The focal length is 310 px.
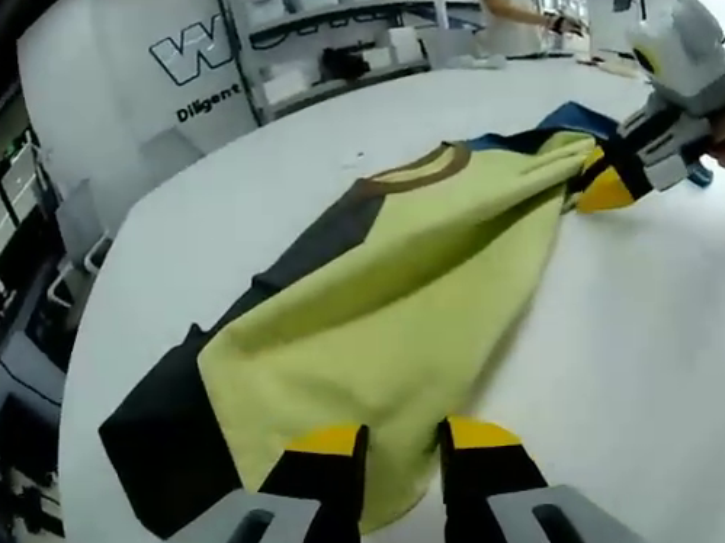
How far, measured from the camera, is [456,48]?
1.81 meters

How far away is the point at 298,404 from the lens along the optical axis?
0.12m

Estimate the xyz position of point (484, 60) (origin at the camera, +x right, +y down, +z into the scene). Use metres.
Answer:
(0.400, -0.758, 0.841)

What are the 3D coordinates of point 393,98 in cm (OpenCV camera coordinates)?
(6.1, -41.5, 65.2)

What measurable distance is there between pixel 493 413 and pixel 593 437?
0.161 ft

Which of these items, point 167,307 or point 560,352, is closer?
point 560,352

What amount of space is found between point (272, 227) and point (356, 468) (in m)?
0.26

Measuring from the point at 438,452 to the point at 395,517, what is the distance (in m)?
0.03

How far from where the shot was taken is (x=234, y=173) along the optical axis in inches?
20.00

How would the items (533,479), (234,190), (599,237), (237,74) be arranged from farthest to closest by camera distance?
1. (237,74)
2. (234,190)
3. (599,237)
4. (533,479)

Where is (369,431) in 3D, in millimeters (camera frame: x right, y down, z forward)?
(1, 64, 111)

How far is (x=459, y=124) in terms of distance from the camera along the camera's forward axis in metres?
0.40

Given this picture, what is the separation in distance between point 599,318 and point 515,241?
7.0 cm

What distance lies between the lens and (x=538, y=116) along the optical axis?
378 mm

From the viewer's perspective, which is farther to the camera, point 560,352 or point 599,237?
point 599,237

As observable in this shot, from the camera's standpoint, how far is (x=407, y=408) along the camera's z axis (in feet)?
0.38

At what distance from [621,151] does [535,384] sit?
0.613ft

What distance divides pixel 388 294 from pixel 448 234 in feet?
0.16

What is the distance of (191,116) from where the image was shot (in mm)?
1891

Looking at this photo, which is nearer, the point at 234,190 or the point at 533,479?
the point at 533,479

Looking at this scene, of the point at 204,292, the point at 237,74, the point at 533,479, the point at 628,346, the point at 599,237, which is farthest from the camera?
the point at 237,74

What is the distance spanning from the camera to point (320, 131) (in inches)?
21.55

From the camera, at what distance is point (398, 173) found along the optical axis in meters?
0.29
